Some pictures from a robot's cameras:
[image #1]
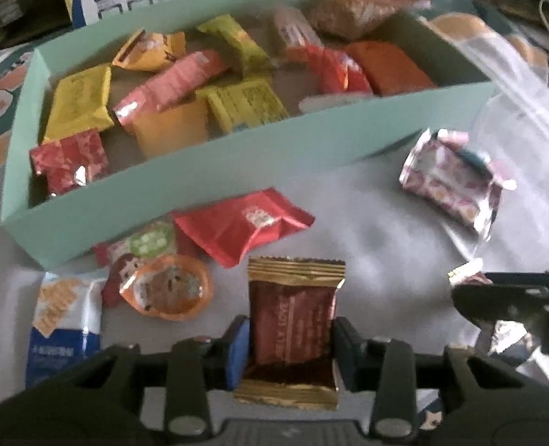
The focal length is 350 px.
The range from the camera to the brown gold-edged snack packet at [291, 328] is 135 mm.
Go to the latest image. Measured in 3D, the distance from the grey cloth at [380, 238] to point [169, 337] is 145 mm.
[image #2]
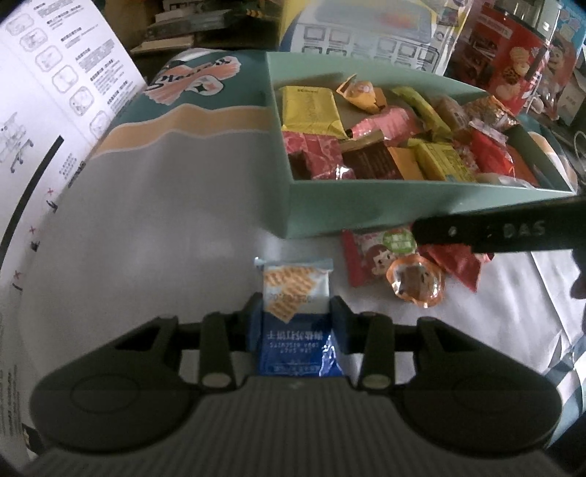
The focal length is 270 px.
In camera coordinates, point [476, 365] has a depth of 56 mm.
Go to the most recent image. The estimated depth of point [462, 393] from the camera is 48 mm.
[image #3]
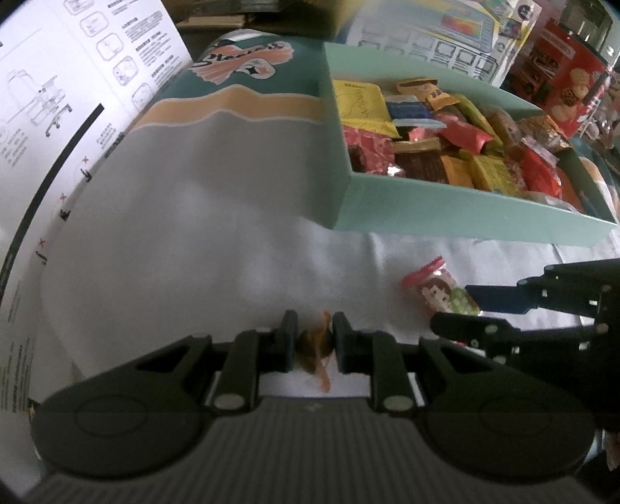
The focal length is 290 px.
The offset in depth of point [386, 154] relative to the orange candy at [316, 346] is 102 mm.
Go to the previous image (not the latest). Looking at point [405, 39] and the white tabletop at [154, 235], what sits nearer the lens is the white tabletop at [154, 235].
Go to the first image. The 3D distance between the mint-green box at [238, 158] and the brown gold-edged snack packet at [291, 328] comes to 110 mm.
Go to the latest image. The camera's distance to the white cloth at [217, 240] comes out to 194 mm.
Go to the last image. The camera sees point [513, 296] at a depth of 153 mm.
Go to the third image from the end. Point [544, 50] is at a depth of 519 mm.
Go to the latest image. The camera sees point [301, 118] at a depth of 278 mm.
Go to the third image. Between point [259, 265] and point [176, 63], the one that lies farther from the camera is point [176, 63].
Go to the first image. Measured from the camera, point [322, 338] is 133 mm away.
